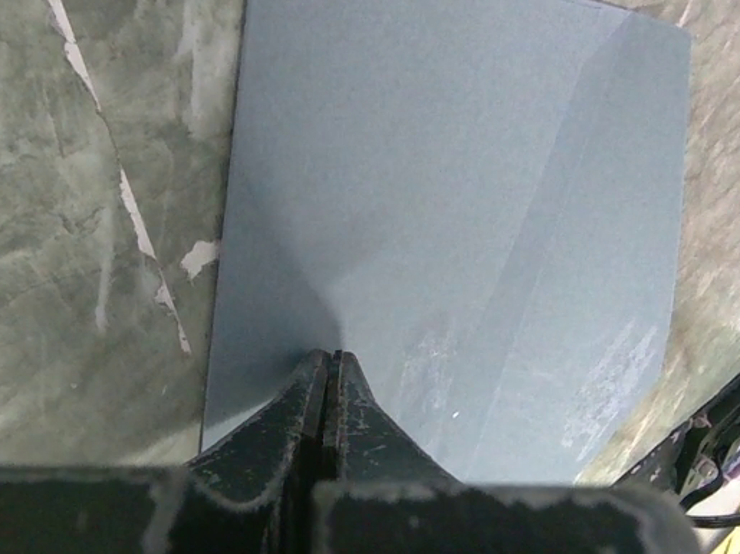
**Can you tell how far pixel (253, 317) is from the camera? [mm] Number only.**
134

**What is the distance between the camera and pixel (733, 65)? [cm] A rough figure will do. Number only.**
21

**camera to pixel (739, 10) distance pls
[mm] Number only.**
198

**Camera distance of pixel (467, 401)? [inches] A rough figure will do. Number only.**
8

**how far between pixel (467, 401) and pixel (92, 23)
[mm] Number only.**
159

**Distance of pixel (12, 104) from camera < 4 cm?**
No.

